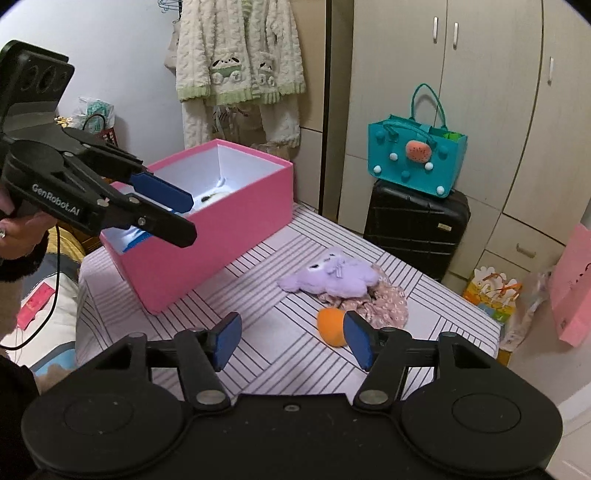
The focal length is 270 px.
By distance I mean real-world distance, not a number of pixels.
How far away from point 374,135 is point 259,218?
60.4 centimetres

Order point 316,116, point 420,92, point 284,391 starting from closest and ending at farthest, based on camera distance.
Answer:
point 284,391, point 420,92, point 316,116

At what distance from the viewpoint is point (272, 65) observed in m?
0.957

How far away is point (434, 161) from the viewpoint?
2.378 feet

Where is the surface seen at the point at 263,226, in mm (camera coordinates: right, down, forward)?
(-42, -46, 418)

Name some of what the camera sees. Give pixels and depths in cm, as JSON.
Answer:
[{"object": "floral cloth", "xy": [384, 301], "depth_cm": 31.2}, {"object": "orange toy", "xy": [331, 327], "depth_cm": 28.6}]

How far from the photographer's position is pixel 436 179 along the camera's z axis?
75.6 cm

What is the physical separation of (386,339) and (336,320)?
0.196 m

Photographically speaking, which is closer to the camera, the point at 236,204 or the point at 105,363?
the point at 105,363

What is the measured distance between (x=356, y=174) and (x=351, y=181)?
4.2 centimetres

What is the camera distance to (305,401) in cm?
5.6

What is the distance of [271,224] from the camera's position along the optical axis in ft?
1.411

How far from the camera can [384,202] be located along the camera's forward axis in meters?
0.875

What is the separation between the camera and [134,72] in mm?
1045

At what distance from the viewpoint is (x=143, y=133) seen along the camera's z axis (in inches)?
50.97

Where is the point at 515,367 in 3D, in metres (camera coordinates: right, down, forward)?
(0.908, 0.450, 0.766)

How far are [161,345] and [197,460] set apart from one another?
5.5 centimetres

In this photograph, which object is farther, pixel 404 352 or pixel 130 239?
pixel 130 239
